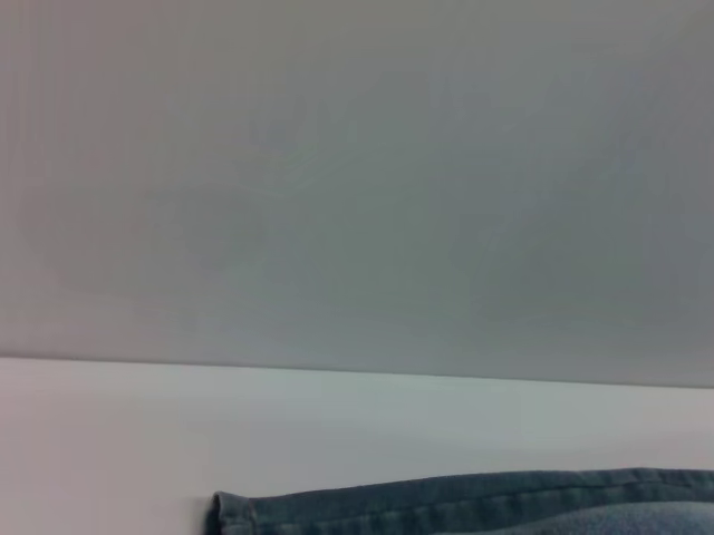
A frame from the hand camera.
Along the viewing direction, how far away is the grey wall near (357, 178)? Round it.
Roughly 31 cm from the viewpoint.

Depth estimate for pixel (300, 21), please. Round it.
25 cm, roughly.

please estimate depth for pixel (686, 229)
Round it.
The depth is 37 cm.

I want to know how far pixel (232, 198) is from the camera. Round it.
Maybe 30 cm.

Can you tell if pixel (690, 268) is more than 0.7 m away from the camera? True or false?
False.

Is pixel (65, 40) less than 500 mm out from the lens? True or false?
True.

